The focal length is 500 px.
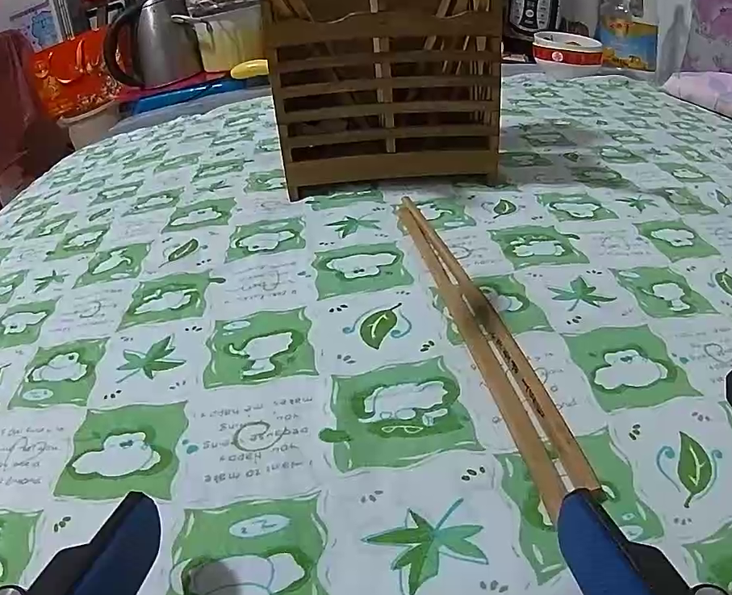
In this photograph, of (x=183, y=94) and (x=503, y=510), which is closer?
(x=503, y=510)

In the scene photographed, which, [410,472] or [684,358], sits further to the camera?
[684,358]

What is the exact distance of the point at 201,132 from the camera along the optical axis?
0.518 m

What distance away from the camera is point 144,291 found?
0.236 metres

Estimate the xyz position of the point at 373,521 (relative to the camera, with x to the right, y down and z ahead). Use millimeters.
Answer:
(2, 60, 124)

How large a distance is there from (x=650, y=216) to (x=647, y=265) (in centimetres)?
6.6

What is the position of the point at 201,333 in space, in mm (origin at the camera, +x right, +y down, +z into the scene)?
(-69, 14, 201)

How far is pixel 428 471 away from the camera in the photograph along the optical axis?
5.43 inches

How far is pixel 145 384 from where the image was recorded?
176 mm

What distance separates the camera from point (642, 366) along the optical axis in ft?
0.555

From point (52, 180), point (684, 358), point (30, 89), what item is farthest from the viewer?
point (30, 89)

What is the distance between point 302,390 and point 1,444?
125 millimetres

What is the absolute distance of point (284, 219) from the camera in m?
0.292

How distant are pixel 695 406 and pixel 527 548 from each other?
89 mm

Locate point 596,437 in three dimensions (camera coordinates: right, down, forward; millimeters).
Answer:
(75, 43, 144)

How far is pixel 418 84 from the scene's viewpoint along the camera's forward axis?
0.940 ft

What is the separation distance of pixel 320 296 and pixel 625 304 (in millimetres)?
137

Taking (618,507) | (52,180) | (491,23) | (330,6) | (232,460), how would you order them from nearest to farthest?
1. (618,507)
2. (232,460)
3. (491,23)
4. (330,6)
5. (52,180)

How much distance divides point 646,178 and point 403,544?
0.336 m

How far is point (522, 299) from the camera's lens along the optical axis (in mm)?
207

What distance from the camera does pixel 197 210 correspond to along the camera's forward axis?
0.318 m

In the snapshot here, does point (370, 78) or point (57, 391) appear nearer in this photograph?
point (57, 391)

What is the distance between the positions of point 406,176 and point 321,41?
0.104 metres
